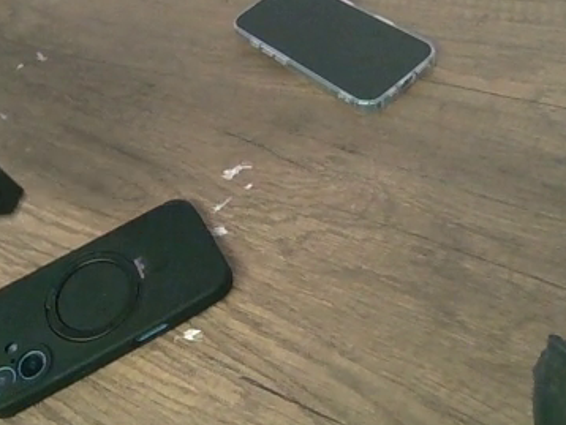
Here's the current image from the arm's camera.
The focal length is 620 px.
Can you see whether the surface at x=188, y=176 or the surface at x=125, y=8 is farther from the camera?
the surface at x=125, y=8
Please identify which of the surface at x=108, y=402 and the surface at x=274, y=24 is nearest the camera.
the surface at x=108, y=402
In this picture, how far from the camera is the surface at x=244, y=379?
approximately 32 centimeters
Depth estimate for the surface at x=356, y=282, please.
approximately 34 centimeters
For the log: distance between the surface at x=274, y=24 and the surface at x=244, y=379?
approximately 27 centimeters
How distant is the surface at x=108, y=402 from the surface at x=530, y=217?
approximately 25 centimeters
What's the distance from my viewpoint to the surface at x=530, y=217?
approximately 35 centimeters
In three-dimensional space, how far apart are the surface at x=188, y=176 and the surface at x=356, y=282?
approximately 13 centimeters
